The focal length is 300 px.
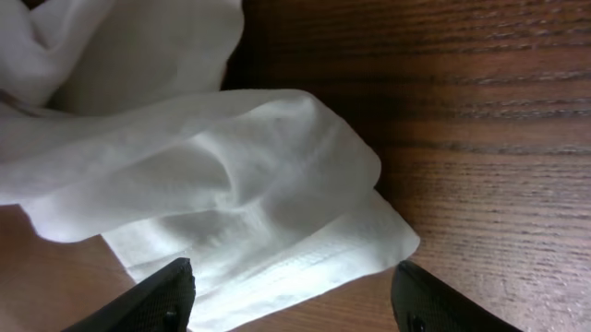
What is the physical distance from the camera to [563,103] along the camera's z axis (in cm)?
8.0

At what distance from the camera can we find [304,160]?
92 mm

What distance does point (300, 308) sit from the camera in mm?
131

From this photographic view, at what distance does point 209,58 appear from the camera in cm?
10.3

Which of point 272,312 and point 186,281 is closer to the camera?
point 186,281

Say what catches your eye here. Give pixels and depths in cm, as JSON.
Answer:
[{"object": "sleeve hem", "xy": [305, 249], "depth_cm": 10.3}]

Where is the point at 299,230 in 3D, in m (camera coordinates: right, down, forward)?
(0.002, 0.022, 0.100)

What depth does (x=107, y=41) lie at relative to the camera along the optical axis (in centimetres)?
11.4

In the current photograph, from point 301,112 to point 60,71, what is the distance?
102 millimetres

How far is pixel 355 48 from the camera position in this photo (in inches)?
3.73

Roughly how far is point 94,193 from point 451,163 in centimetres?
12.1

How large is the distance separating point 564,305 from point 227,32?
0.141 metres

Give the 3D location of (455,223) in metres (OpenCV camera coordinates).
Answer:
(0.054, 0.019, 0.099)

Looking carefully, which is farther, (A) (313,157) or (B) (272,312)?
(B) (272,312)

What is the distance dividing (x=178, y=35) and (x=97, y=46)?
3.7 centimetres

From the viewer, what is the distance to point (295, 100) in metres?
0.087

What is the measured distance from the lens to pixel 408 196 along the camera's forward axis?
102 millimetres

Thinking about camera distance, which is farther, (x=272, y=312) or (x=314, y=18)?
(x=272, y=312)
